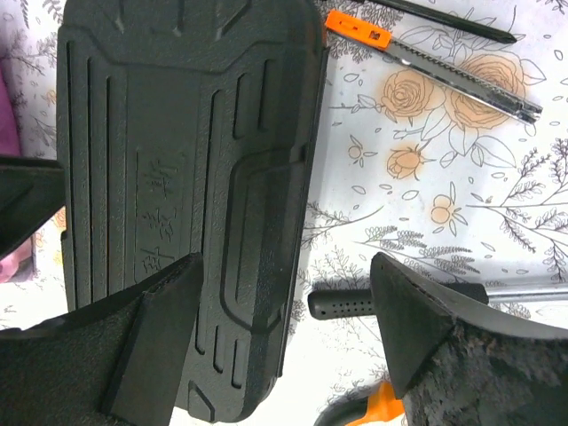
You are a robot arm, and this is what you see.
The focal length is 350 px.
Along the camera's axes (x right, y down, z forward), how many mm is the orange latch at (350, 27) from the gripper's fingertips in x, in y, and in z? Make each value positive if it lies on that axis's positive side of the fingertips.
[36, -125, 43]
